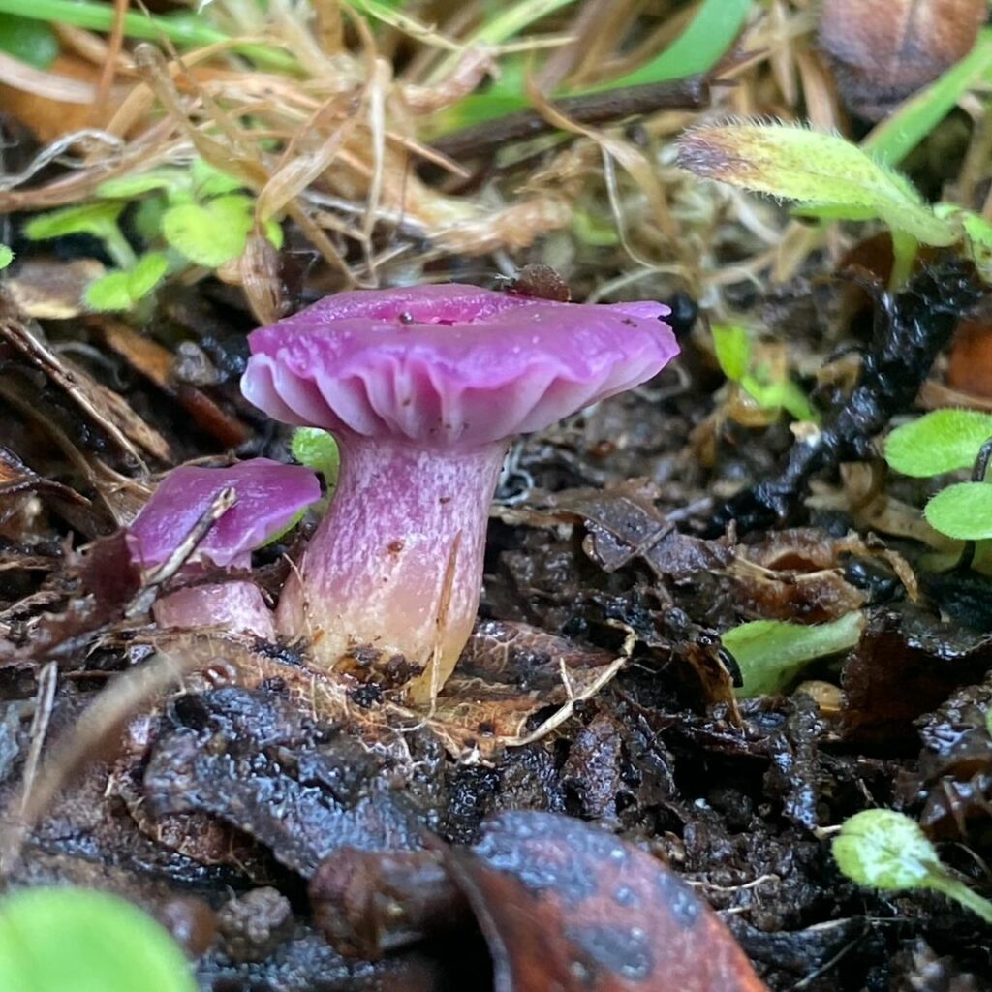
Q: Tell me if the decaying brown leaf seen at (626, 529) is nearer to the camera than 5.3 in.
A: Yep
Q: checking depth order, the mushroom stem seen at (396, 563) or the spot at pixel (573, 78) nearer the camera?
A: The mushroom stem seen at (396, 563)
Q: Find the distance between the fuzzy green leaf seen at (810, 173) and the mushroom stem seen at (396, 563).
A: 1.4 in
